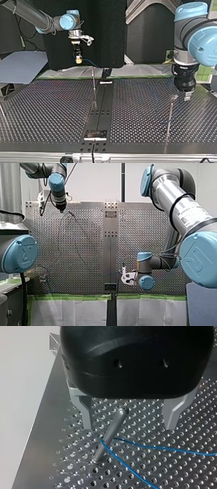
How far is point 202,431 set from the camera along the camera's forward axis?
0.418 meters

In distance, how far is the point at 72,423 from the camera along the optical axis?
0.361 m

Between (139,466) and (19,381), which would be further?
(19,381)

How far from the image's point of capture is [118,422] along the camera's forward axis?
8.75 inches

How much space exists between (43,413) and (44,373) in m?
0.095

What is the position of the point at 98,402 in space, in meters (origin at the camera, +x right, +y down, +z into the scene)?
(-0.019, -0.010, 0.399)

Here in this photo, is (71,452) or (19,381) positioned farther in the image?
(19,381)

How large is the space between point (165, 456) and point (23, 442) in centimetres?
24.2

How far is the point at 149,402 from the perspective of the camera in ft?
1.401

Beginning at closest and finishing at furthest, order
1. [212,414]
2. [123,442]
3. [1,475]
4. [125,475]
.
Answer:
[1,475] → [125,475] → [123,442] → [212,414]

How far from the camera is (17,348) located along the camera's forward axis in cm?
42.3

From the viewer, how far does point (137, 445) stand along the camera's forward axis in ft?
1.204

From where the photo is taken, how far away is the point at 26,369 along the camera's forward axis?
1.320 feet

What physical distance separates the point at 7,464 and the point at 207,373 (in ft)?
1.584

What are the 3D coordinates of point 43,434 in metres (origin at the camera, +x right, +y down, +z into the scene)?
(-0.107, 0.044, 0.339)

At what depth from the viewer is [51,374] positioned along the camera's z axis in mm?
404

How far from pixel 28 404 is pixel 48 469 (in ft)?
0.396

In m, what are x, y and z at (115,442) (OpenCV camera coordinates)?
(0.013, 0.062, 0.361)

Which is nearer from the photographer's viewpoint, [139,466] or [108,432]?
[108,432]

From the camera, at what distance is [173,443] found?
1.270ft

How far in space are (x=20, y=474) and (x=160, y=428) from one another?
25.7cm

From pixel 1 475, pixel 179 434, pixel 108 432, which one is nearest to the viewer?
pixel 108 432

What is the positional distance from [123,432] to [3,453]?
0.196 meters
